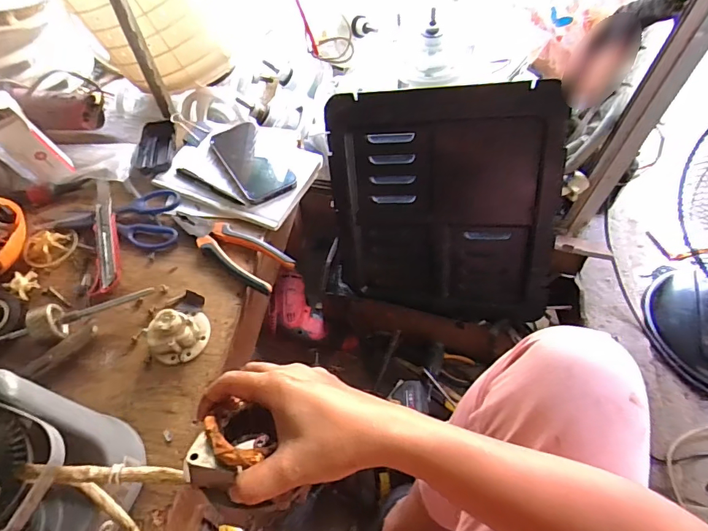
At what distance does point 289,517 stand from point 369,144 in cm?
58.4

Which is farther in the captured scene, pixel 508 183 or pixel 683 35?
pixel 508 183

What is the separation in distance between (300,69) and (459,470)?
2.804 ft

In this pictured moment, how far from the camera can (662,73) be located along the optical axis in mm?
531

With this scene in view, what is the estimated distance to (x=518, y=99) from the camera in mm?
584

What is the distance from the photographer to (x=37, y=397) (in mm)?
347

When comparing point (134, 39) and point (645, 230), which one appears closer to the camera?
point (134, 39)

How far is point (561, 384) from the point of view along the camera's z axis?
1.200 feet

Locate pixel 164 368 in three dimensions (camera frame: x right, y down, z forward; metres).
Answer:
(-0.223, 0.121, 0.516)

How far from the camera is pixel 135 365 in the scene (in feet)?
1.699

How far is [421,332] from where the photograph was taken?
0.804 m

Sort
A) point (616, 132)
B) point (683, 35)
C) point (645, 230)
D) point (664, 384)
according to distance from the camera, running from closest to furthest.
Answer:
point (683, 35) < point (616, 132) < point (664, 384) < point (645, 230)

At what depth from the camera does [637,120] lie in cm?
59.0

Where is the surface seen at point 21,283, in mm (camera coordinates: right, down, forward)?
(-425, 23, 562)

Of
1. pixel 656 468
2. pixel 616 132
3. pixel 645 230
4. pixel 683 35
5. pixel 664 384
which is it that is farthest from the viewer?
pixel 645 230

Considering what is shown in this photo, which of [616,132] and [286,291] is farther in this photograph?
[286,291]

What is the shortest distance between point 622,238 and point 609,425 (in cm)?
76.1

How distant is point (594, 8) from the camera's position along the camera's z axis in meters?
0.637

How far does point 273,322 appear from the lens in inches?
33.05

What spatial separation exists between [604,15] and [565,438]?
0.600 metres

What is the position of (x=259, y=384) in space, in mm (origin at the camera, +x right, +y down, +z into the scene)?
(-66, 83, 307)

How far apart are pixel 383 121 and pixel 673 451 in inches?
28.78

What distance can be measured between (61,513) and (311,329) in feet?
1.608
